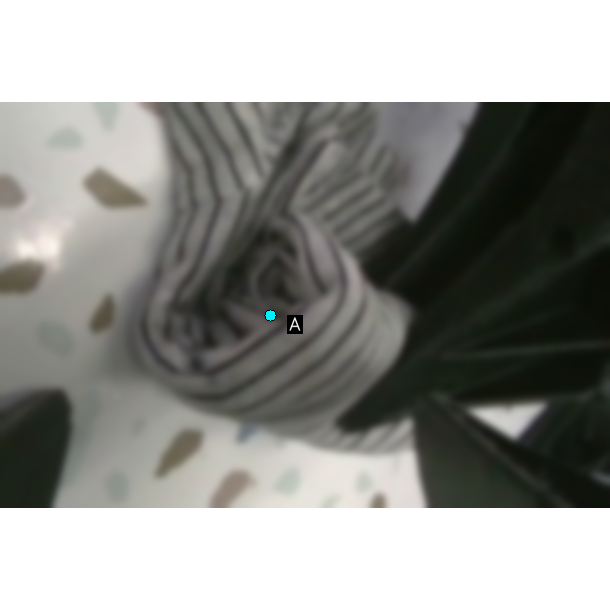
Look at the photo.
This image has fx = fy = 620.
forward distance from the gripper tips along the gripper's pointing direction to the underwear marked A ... 1.1 inches.
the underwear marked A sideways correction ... Right by 0.3 inches.
